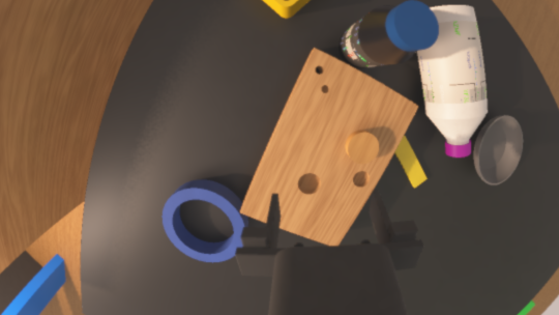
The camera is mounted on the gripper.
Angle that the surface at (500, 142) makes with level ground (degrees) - 1°
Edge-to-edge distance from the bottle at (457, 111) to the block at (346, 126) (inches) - 0.5 in
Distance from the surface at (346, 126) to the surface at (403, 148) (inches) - 3.3 in
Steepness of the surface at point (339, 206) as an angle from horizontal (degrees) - 0°
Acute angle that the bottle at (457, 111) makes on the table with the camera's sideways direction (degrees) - 76°
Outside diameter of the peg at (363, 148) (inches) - 1.2 in
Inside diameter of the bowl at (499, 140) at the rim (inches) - 3.5 in
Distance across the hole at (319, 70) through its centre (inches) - 0.3 in
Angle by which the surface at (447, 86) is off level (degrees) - 48°
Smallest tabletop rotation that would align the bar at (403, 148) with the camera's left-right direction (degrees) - 52°
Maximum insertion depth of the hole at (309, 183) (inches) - 0.4 in
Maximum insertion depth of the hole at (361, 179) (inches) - 0.3 in
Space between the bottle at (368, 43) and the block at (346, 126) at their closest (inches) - 0.2 in
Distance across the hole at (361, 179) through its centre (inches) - 0.7 in
